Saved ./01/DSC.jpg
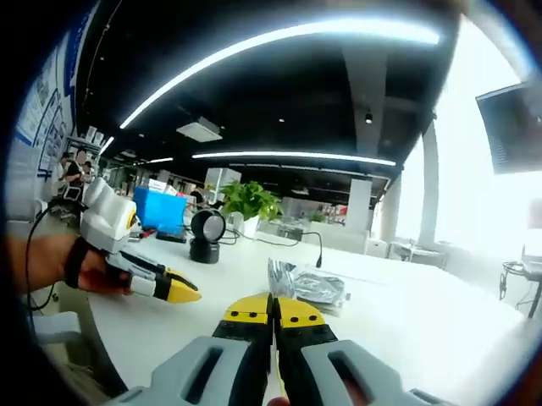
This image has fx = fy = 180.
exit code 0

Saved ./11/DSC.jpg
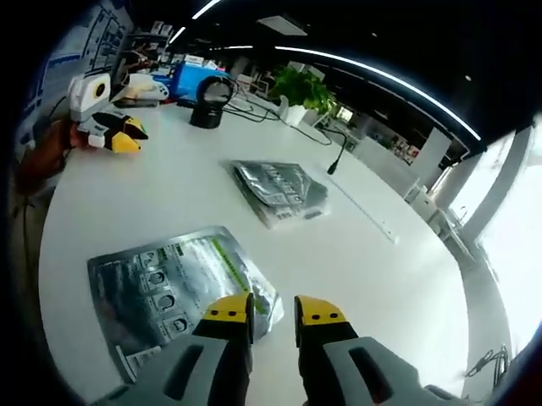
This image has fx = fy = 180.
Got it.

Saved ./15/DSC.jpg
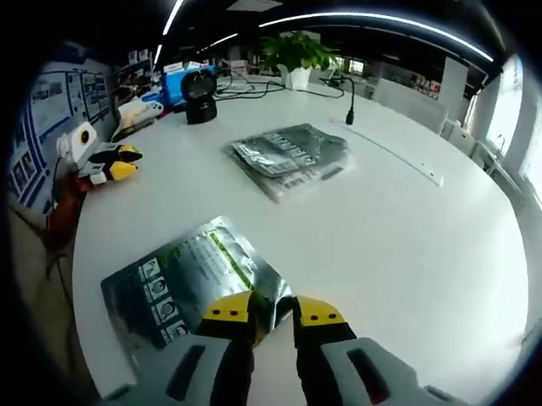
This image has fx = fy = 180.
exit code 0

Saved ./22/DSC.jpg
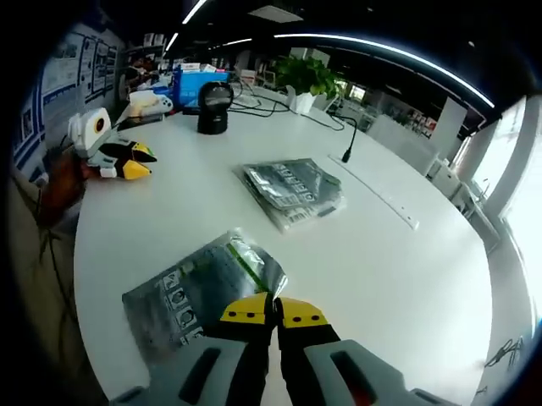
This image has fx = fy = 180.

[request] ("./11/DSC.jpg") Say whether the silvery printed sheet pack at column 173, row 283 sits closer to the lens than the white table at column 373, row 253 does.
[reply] Yep.
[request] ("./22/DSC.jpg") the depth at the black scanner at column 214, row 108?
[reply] 0.36m.
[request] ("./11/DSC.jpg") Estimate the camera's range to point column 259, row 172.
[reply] 0.29m.
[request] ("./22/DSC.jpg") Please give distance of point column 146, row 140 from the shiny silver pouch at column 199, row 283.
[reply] 0.39m.
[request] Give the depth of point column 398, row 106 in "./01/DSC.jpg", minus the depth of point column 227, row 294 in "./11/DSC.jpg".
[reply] 1.86m.
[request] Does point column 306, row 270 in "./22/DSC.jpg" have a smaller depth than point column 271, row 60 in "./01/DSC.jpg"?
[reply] Yep.
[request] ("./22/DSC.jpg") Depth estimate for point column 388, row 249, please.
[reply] 0.25m.
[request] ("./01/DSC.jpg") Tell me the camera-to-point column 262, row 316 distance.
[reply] 0.08m.
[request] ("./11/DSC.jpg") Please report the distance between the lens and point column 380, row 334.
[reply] 0.15m.
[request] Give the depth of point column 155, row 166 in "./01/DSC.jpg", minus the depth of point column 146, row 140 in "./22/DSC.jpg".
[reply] 4.74m.
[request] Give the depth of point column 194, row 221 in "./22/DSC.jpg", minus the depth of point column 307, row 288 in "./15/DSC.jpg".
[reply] 0.08m.
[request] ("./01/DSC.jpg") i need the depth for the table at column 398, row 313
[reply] 0.25m.
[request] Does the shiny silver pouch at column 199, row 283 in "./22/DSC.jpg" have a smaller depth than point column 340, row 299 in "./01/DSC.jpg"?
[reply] Yep.
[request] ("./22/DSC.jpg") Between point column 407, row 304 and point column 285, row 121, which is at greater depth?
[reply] Point column 285, row 121.
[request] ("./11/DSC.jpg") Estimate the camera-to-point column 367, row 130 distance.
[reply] 4.46m.
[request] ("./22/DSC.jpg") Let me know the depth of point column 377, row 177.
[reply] 0.45m.
